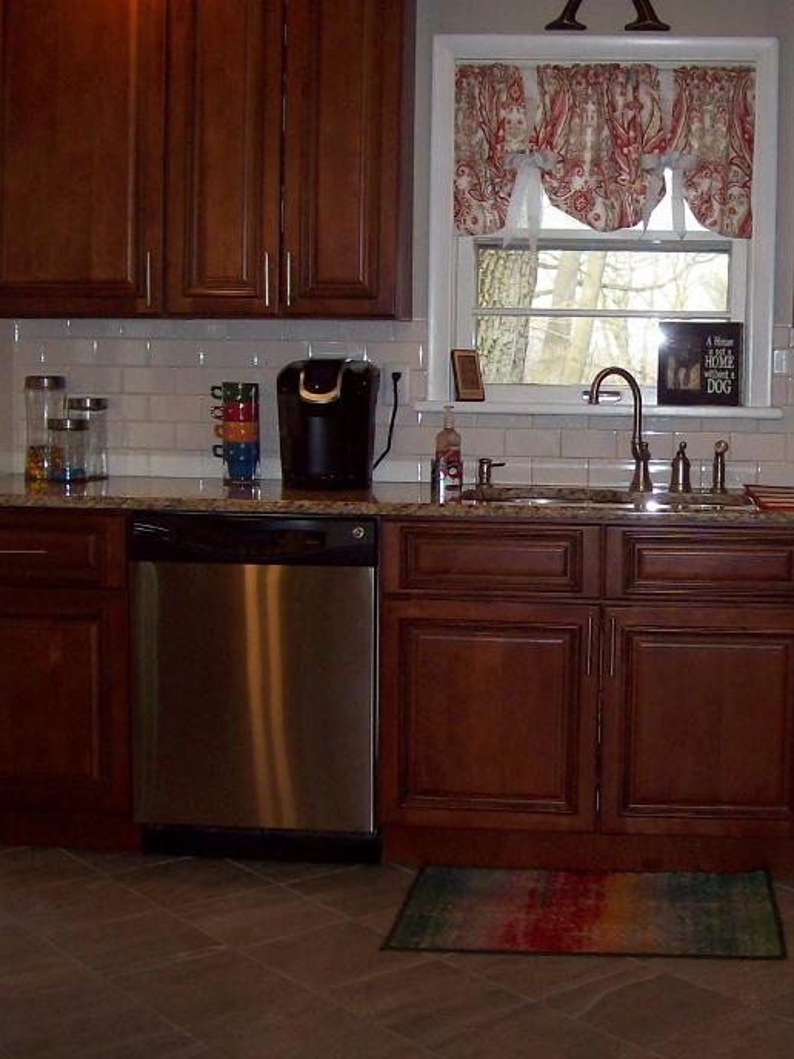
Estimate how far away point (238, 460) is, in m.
4.421
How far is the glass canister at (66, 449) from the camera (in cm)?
434.6
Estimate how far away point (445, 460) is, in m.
4.011
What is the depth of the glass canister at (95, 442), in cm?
444.8
